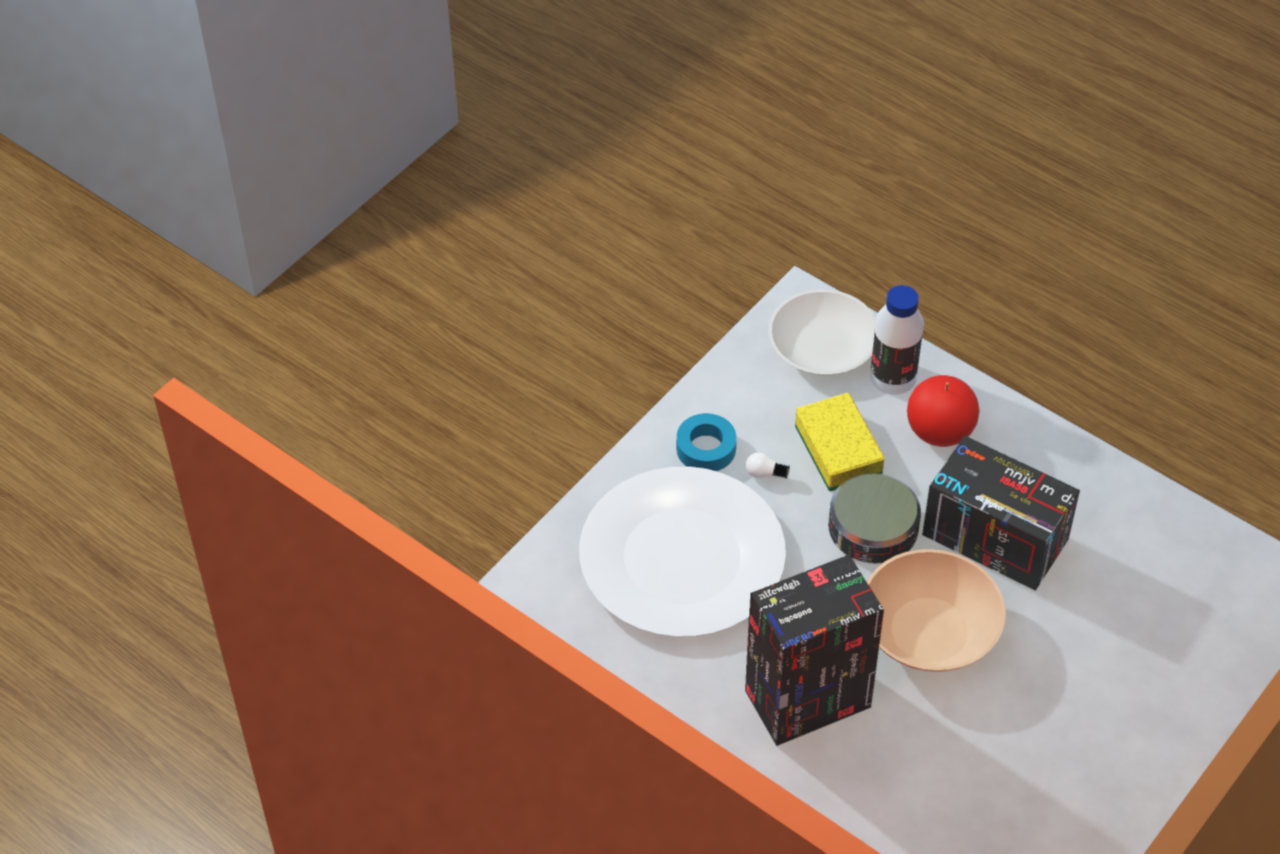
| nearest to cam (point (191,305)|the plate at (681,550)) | The plate at (681,550) |
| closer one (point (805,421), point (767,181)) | Point (805,421) |
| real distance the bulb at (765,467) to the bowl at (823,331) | 0.19 m |
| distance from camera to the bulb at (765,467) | 2.29 m |
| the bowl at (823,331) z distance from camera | 2.41 m |
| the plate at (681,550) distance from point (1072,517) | 0.36 m |
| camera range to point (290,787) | 2.04 m |
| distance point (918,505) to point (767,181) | 1.59 m |
